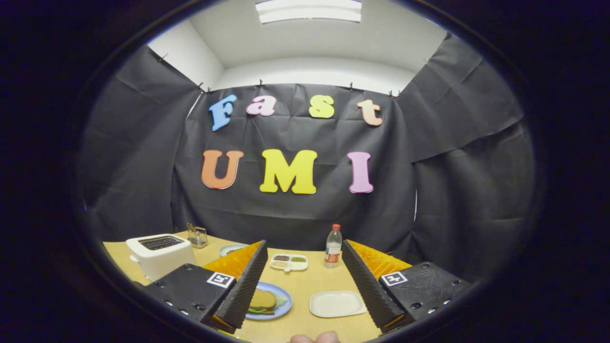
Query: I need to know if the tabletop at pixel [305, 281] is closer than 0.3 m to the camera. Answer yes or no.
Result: no
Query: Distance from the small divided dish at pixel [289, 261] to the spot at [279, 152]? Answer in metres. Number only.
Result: 0.761
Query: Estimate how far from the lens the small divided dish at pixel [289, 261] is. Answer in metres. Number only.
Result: 0.547
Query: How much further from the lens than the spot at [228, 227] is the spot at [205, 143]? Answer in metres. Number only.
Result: 0.138
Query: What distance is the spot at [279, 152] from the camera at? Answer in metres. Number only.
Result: 1.006
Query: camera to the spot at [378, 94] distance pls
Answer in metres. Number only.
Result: 1.117
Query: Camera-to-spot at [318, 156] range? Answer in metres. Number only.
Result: 1.016
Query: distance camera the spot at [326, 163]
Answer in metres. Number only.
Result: 1.008
